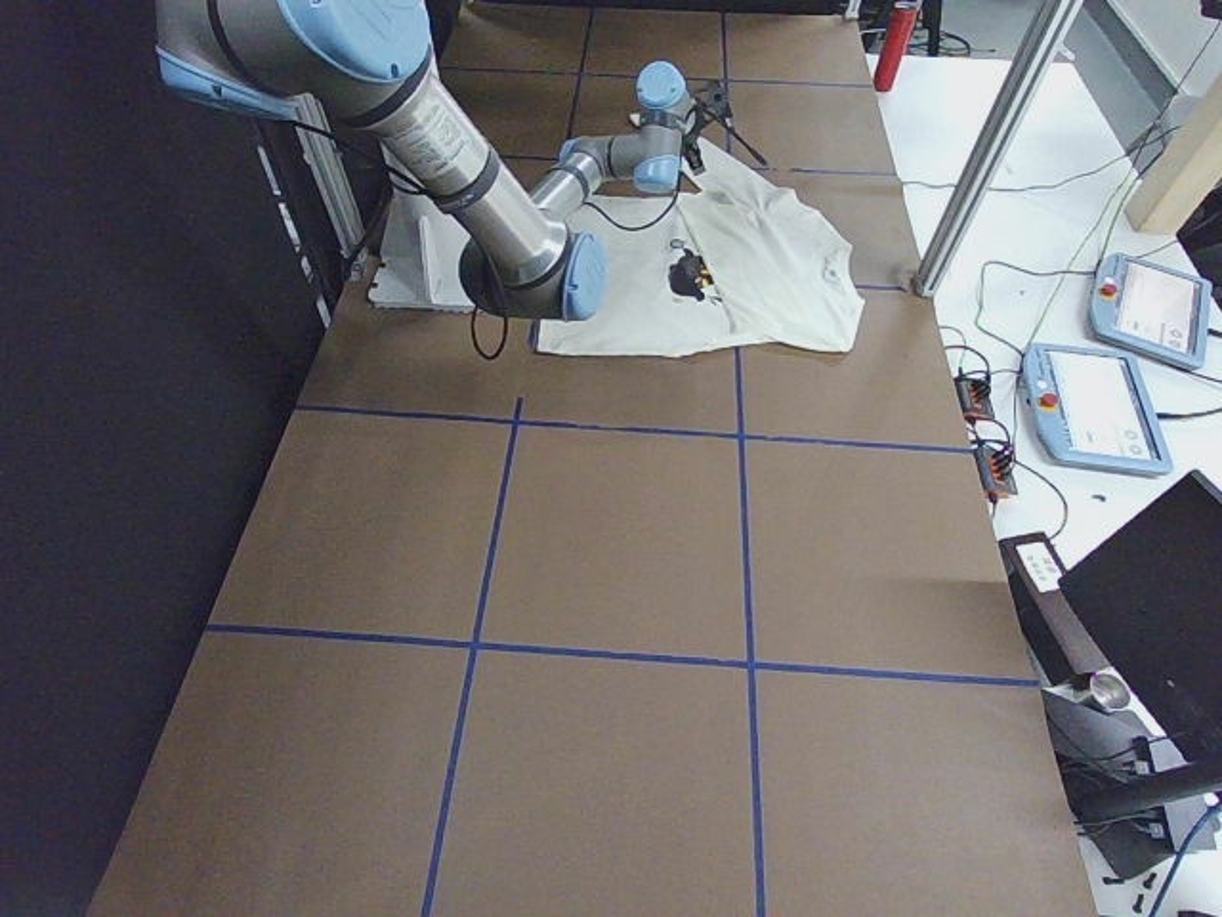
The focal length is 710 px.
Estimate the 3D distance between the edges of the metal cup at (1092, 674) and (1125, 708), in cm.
6.5
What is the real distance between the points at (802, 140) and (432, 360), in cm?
111.0
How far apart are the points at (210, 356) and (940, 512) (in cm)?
117.1
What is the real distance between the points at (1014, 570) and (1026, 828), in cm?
38.8
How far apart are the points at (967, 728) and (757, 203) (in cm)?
115.0
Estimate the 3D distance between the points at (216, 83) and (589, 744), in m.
0.854
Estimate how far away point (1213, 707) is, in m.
0.841
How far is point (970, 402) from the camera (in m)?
1.373
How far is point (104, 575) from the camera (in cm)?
87.6
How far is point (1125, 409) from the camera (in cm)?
137.2
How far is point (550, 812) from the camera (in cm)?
89.7
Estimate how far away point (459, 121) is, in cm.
71.0
